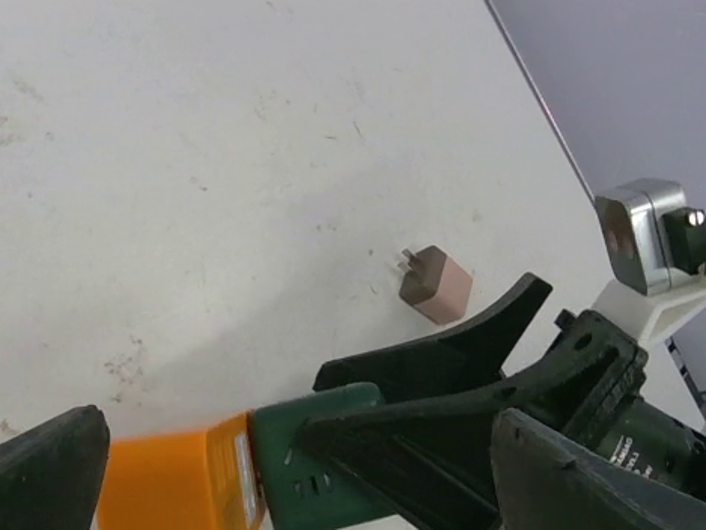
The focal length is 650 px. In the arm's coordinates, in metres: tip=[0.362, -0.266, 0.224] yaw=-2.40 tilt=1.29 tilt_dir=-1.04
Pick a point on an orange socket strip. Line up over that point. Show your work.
Orange socket strip: pixel (182, 508)
Going straight down, the gripper lands at: (172, 460)
Offset right in the image ≈ 0.004 m
Offset up in the image ≈ -0.015 m
Image right, in the arm's axes = (cos(yaw), sin(yaw)) = (cos(-2.40), sin(-2.40)) = (-0.737, -0.675)
Image up, in the arm's axes = (-sin(yaw), cos(yaw)) = (0.675, -0.737)
Move = offset right × image right + offset up × image up = 0.004 × (-0.737, -0.675) + (-0.015) × (0.675, -0.737) = (-0.013, 0.008) m
New position = tip + move = (0.362, -0.266) + (-0.013, 0.008) = (0.349, -0.258) m
Length of the move = √((-0.013)² + 0.008²) = 0.015 m
Lined up before the move (within 0.02 m)? 0.015 < 0.02, so yes
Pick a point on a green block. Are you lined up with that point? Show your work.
Green block: pixel (319, 503)
Going straight down, the gripper lands at: (172, 460)
Offset right in the image ≈ 0.079 m
Offset up in the image ≈ -0.006 m
Image right, in the arm's axes = (cos(yaw), sin(yaw)) = (cos(-2.40), sin(-2.40)) = (-0.737, -0.675)
Image up, in the arm's axes = (-sin(yaw), cos(yaw)) = (0.675, -0.737)
Move = offset right × image right + offset up × image up = 0.079 × (-0.737, -0.675) + (-0.006) × (0.675, -0.737) = (-0.062, -0.049) m
New position = tip + move = (0.362, -0.266) + (-0.062, -0.049) = (0.300, -0.315) m
Length of the move = √((-0.062)² + (-0.049)²) = 0.079 m
Lined up (within 0.02 m)? 0.079 ≥ 0.02, so no
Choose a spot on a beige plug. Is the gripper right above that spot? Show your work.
Beige plug: pixel (435, 282)
Going straight down, the gripper lands at: (172, 460)
Offset right in the image ≈ 0.230 m
Offset up in the image ≈ 0.164 m
Image right, in the arm's axes = (cos(yaw), sin(yaw)) = (cos(-2.40), sin(-2.40)) = (-0.737, -0.675)
Image up, in the arm's axes = (-sin(yaw), cos(yaw)) = (0.675, -0.737)
Move = offset right × image right + offset up × image up = 0.230 × (-0.737, -0.675) + 0.164 × (0.675, -0.737) = (-0.059, -0.276) m
New position = tip + move = (0.362, -0.266) + (-0.059, -0.276) = (0.303, -0.542) m
Length of the move = √((-0.059)² + (-0.276)²) = 0.282 m
Lined up (within 0.02 m)? 0.282 ≥ 0.02, so no
